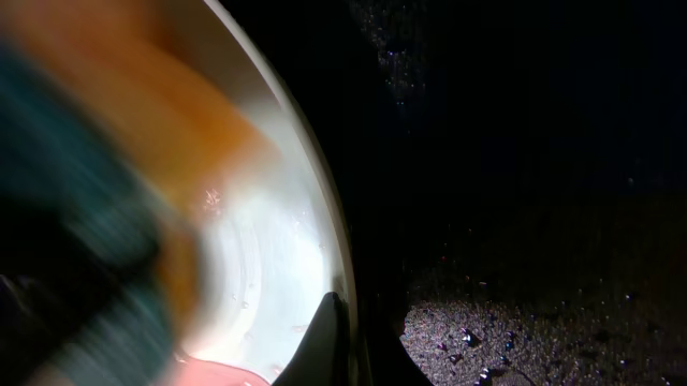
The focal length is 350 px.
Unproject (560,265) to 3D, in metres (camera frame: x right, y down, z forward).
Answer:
(0.052, 0.017, 0.082)

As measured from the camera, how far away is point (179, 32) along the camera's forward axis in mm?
89

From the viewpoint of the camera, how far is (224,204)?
10.7cm

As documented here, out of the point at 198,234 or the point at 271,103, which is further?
the point at 198,234

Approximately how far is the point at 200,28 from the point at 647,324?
0.423 ft

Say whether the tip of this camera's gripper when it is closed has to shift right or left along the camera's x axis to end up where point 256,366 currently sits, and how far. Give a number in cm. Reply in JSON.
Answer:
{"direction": "left", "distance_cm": 2.9}

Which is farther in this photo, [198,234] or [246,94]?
[198,234]

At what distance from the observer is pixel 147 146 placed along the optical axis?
11.1 cm

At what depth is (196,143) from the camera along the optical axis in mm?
103

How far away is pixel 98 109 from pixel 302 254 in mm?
80

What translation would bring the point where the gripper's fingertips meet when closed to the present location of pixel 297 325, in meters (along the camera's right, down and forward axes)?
(-0.013, 0.007, 0.013)

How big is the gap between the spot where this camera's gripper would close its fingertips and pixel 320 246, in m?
0.021

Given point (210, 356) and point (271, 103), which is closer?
point (271, 103)

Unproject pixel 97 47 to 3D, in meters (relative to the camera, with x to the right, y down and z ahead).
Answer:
(-0.070, -0.042, 0.100)

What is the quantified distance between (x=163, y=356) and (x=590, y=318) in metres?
0.140

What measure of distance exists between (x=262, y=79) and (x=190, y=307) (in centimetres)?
8.5

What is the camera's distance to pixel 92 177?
0.382 feet

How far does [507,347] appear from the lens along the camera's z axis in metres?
0.093

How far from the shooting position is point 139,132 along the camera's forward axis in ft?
0.360

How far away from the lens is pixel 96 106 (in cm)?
10.9

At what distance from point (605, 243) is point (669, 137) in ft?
0.081

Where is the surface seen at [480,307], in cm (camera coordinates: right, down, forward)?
(3.7, 3.1, 9.2)

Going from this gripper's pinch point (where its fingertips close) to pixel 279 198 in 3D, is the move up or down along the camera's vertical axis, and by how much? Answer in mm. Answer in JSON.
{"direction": "up", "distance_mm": 33}

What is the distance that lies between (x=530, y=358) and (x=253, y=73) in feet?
0.341

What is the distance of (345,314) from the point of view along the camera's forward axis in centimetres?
9.0
